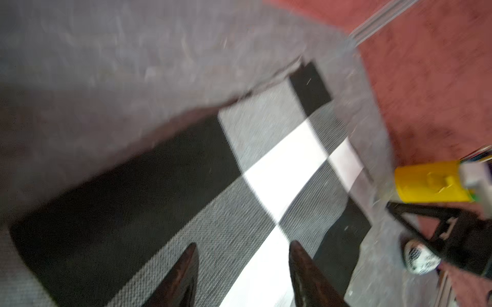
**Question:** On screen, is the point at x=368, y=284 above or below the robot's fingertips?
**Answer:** below

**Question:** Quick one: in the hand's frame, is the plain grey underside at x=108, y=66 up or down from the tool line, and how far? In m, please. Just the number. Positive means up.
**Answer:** 0.082

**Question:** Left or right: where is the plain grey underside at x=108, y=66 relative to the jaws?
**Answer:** left

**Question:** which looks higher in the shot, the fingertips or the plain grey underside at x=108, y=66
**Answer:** the plain grey underside at x=108, y=66

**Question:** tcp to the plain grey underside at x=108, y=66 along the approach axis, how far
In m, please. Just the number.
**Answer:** 0.128

